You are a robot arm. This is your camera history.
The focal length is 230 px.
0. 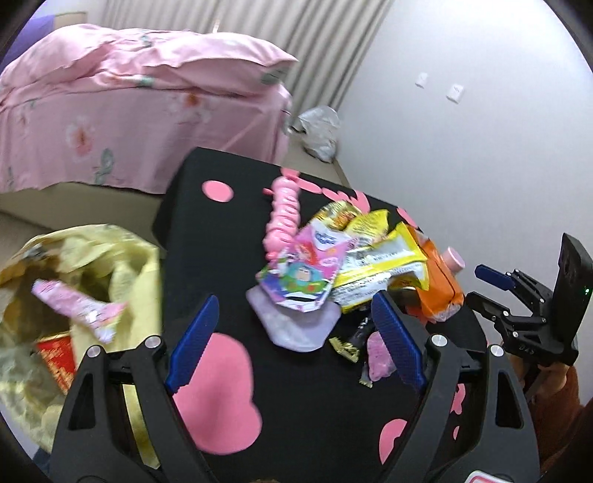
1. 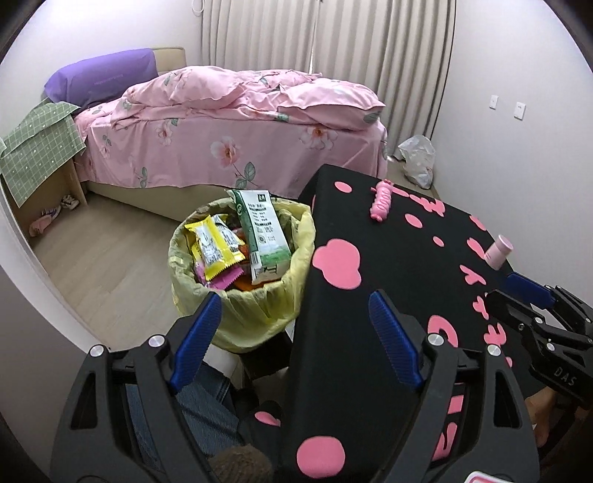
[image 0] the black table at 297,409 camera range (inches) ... 5.2
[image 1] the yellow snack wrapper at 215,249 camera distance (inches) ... 12.2
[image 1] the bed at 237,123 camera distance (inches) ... 25.5
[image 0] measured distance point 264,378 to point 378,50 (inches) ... 85.7
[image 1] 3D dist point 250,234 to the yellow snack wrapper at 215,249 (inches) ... 2.3
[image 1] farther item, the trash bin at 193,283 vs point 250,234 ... point 250,234
